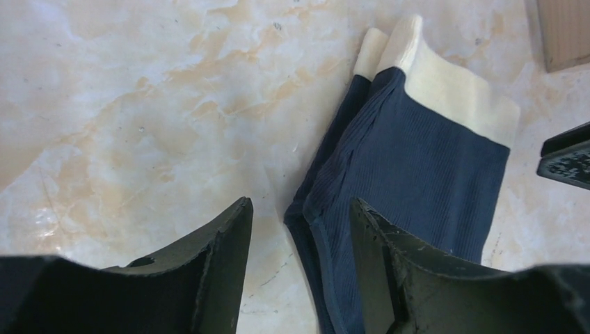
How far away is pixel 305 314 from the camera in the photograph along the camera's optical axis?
19.2cm

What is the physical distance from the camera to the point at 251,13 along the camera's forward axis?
18.4 cm

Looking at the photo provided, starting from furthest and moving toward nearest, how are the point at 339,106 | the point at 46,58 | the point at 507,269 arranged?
1. the point at 507,269
2. the point at 339,106
3. the point at 46,58

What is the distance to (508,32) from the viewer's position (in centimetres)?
25.1

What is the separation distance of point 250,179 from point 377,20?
0.470ft

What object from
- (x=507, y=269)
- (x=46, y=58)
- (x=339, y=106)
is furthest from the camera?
(x=507, y=269)

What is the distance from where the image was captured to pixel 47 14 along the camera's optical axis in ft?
0.496

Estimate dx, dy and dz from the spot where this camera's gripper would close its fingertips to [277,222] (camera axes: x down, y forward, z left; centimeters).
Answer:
(1.5, 3.8, 1.4)

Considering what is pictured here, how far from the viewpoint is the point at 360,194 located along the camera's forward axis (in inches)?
7.69

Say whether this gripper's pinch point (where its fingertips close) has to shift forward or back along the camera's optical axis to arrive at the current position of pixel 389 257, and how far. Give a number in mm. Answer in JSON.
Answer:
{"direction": "back", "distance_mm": 68}

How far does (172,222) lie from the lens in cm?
16.8

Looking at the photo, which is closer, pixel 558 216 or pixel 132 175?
pixel 132 175

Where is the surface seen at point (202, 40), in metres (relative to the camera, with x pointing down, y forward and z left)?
(-0.074, 0.175, 0.057)

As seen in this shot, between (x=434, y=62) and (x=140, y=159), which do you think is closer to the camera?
(x=140, y=159)

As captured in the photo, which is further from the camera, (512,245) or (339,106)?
(512,245)

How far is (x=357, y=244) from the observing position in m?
0.128

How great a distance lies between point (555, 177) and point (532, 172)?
0.356 feet

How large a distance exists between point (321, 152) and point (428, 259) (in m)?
0.125

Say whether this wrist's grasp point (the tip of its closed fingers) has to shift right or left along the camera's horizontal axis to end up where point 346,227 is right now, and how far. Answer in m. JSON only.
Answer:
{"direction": "right", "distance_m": 0.029}

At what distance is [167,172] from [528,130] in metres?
0.288

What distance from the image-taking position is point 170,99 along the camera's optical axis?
0.169 metres

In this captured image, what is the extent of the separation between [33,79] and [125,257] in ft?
0.333

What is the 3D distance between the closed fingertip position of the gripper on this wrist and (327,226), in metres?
0.034

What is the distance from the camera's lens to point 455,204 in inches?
8.68

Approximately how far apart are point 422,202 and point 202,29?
0.184 meters

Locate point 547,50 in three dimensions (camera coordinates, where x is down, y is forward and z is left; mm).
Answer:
(-103, 262, -219)

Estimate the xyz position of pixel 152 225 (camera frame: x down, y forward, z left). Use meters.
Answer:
(0.032, 0.165, 0.082)
